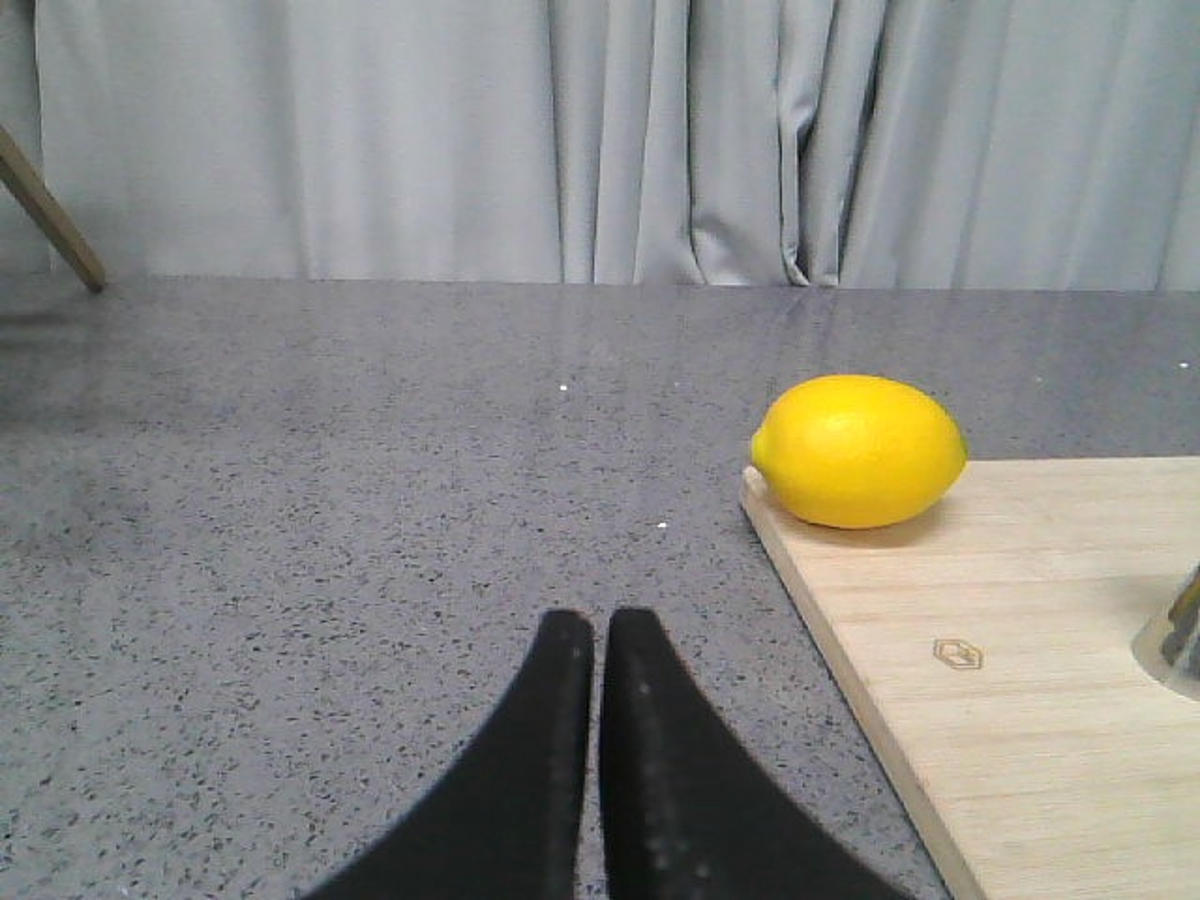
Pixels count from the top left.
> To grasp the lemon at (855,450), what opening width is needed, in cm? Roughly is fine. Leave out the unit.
9
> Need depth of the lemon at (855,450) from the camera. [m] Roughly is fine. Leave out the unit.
0.36
